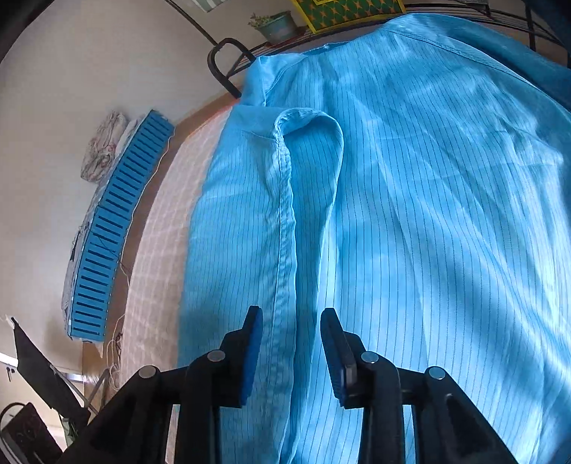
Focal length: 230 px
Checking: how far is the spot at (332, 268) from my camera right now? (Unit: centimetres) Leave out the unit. 13.6
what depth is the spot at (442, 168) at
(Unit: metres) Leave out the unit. 0.121
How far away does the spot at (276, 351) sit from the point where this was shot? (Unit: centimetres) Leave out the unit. 13.1
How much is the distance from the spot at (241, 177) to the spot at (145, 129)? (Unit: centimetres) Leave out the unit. 178.0
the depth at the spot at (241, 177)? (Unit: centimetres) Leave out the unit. 22.5
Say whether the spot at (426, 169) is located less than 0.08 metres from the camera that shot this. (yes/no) No
